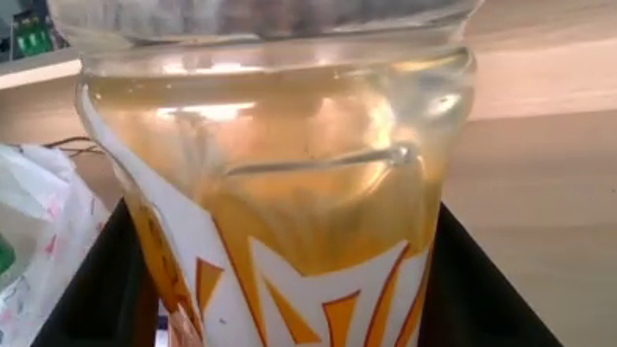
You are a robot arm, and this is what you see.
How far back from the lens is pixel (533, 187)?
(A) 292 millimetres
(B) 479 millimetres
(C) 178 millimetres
(B)
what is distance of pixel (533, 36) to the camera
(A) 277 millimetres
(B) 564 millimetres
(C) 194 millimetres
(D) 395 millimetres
(B)
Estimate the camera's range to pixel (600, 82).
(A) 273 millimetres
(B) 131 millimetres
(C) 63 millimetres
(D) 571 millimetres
(D)
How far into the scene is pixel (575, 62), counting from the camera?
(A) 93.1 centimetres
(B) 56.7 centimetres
(B)
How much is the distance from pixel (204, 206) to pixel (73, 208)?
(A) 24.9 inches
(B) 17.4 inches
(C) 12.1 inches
(B)
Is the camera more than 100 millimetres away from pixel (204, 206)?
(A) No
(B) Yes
(A)
